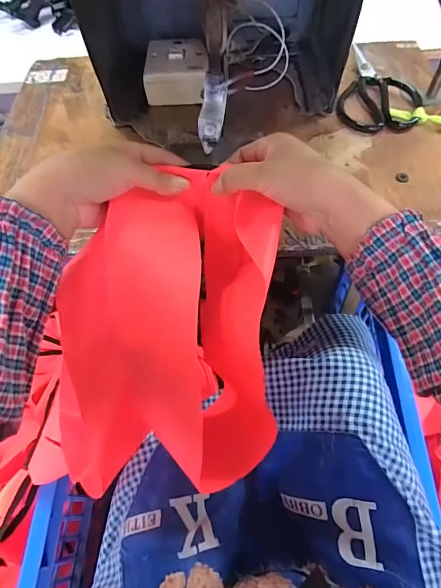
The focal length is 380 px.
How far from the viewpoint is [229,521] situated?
41.9 cm

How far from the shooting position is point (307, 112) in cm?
50.1

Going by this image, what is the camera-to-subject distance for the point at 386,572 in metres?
0.366

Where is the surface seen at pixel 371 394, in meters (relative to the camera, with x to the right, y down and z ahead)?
(0.166, 0.111, 0.414)

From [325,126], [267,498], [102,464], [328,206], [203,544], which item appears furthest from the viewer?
[325,126]

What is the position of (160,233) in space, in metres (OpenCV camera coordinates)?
(-0.051, -0.051, 0.320)

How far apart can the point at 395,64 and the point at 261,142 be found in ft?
1.207

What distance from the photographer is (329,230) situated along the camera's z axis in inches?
12.37

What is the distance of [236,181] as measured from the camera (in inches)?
12.70

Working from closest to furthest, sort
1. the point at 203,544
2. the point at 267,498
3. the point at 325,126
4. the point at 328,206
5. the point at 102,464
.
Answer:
1. the point at 328,206
2. the point at 102,464
3. the point at 203,544
4. the point at 267,498
5. the point at 325,126

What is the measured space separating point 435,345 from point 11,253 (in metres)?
0.299

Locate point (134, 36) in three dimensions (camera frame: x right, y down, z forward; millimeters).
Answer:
(-129, -387, 563)

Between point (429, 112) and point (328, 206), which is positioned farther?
point (429, 112)

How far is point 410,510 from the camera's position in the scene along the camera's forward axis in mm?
375

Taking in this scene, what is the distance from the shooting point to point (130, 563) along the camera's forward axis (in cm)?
40.1

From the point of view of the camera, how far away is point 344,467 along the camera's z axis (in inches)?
15.51

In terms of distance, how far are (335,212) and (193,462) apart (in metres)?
0.237

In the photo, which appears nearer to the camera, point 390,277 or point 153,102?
point 390,277

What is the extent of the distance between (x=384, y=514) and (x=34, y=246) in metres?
0.411

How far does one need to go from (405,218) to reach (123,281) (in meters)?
0.223

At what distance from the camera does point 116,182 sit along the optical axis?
30.5 cm

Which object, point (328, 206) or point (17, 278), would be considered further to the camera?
point (328, 206)

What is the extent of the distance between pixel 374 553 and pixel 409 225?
32.4cm
